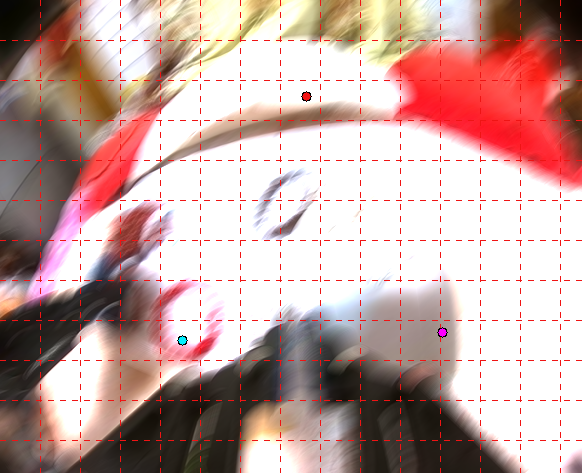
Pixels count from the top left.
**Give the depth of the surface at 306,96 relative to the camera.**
19.4 cm

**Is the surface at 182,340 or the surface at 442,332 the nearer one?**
the surface at 442,332

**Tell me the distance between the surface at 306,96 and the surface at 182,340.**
25.9 cm

